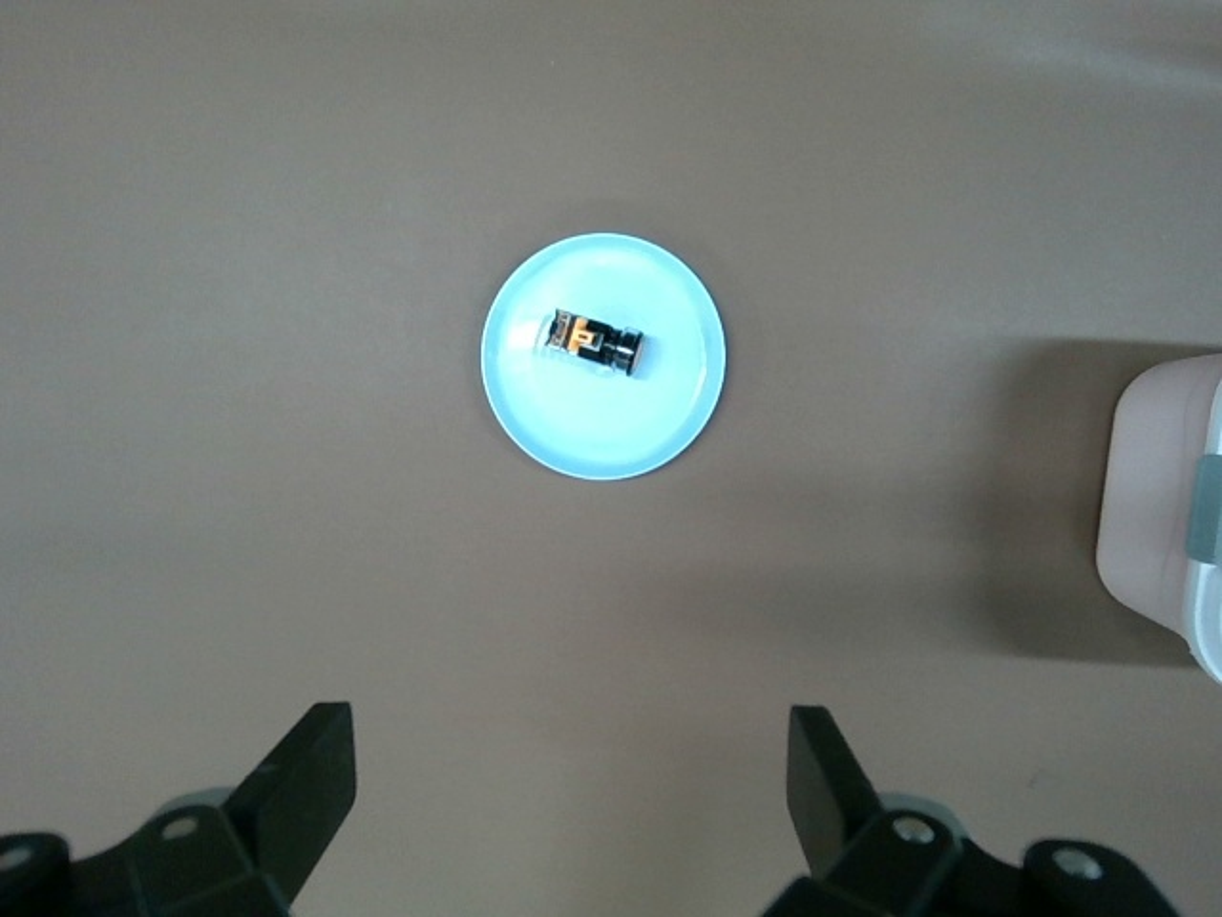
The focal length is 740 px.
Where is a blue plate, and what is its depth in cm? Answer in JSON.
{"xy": [592, 421], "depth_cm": 58.0}
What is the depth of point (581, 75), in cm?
56.0
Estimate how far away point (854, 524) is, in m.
0.59
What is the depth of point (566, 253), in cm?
56.1
